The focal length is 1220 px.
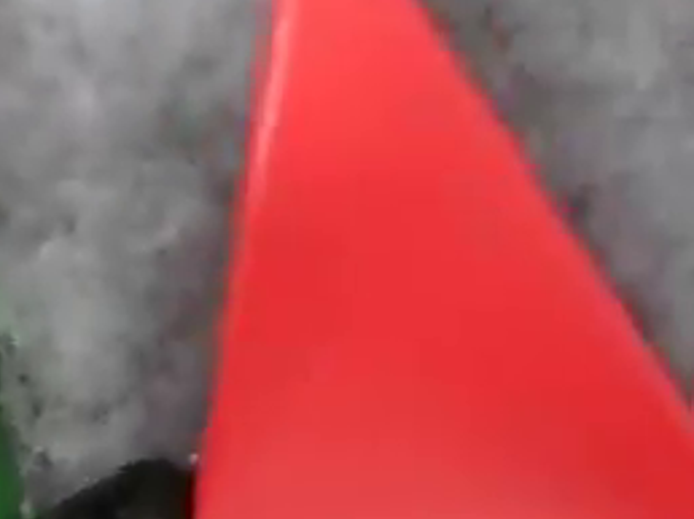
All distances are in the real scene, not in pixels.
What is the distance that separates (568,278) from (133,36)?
0.039 meters

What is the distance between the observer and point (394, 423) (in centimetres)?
10.3

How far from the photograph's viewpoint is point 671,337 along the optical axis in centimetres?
10.8

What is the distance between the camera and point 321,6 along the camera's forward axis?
8.6cm

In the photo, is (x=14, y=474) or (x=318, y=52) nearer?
(x=318, y=52)

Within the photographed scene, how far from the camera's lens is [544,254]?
0.315ft

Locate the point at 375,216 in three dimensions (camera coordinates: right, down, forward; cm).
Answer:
(0.2, -0.3, 9.4)

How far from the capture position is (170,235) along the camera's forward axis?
0.103m

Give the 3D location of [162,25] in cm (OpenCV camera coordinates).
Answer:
(-1.4, -1.8, 9.4)

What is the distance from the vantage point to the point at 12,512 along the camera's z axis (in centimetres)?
11.0

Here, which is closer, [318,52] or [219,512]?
[318,52]

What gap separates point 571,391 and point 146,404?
0.124ft

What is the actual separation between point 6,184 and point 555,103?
0.148ft

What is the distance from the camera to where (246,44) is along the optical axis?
0.095m

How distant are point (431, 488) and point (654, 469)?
0.062 ft

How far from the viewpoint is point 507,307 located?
0.322 feet

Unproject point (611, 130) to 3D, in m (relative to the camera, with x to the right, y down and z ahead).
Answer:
(0.021, -0.010, 0.099)

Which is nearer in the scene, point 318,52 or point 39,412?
point 318,52

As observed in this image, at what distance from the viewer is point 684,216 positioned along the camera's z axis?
0.102m

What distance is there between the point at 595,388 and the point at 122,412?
0.042 m

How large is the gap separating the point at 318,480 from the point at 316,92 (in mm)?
36
